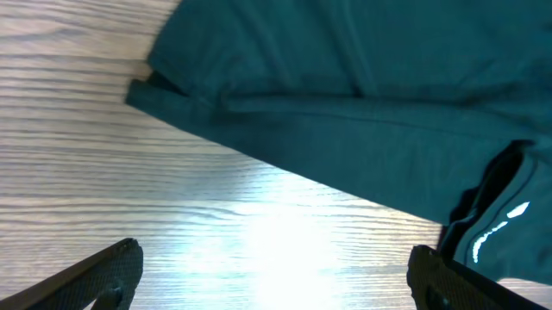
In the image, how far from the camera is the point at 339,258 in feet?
0.89

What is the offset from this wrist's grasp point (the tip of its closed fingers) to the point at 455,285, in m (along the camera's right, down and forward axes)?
(0.047, 0.000, -0.024)

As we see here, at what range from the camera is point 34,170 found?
0.20m

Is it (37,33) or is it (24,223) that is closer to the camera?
(37,33)

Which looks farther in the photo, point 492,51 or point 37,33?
point 492,51

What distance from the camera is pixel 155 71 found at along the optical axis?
0.646 feet

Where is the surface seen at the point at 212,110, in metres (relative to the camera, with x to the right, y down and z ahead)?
(-0.048, -0.034, 0.209)

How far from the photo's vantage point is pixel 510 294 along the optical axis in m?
0.06

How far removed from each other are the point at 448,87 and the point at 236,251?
233 millimetres

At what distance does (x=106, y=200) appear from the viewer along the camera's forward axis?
0.22 metres

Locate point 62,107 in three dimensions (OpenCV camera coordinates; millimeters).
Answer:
(-150, -34, 195)

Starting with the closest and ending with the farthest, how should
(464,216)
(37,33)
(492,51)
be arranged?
(37,33) < (492,51) < (464,216)

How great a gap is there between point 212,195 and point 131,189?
6.3cm

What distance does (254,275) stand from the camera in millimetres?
263

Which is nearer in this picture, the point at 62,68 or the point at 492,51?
the point at 62,68

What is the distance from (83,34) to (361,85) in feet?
0.66

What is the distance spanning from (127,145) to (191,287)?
0.14m

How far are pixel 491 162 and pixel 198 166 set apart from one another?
26.8 cm

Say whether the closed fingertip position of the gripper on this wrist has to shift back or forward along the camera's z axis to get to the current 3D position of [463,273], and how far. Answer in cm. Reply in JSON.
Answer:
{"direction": "back", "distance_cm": 2.4}

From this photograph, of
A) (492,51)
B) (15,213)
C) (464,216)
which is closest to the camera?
(15,213)

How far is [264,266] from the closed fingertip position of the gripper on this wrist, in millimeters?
181

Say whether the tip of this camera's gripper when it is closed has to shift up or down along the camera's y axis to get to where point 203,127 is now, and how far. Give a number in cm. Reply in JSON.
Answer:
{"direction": "up", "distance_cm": 5.5}

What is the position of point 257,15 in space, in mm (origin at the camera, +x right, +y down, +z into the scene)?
(-14, -99, 196)

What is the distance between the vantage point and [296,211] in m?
0.25

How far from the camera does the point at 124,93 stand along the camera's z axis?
0.20m

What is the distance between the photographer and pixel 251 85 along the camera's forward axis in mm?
210

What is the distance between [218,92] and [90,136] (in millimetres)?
99
